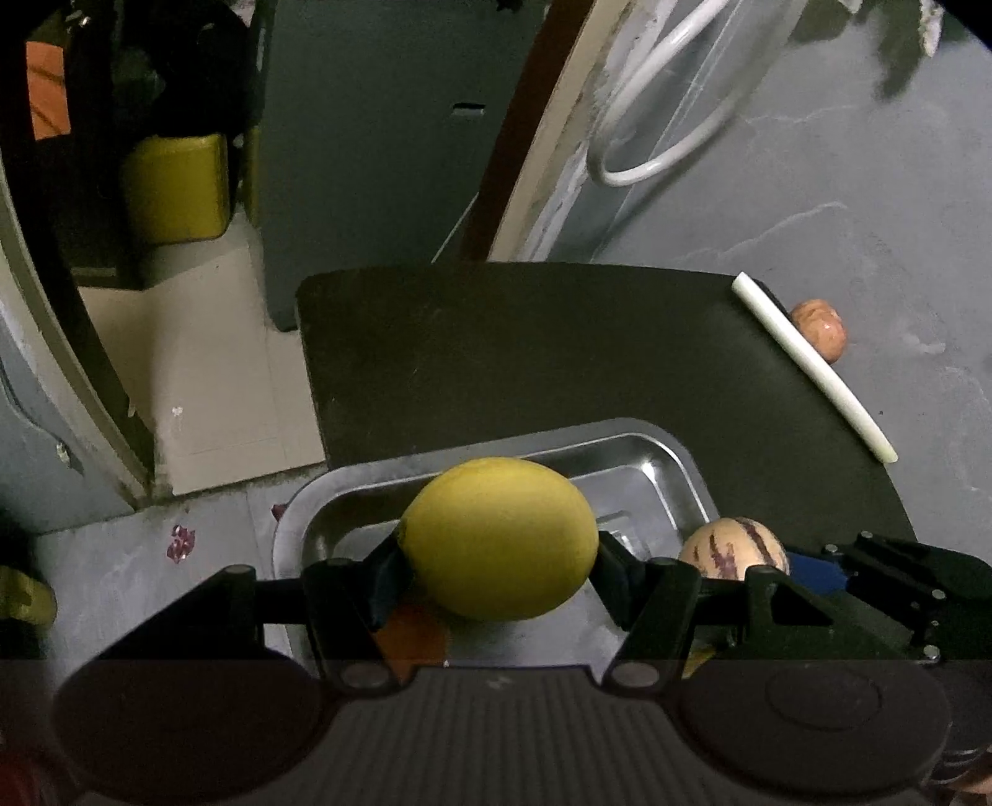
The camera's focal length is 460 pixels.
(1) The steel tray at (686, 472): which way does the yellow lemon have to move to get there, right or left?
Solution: Right
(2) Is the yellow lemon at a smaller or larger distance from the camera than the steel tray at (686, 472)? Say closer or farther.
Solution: Closer
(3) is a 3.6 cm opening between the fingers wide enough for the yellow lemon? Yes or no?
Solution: No
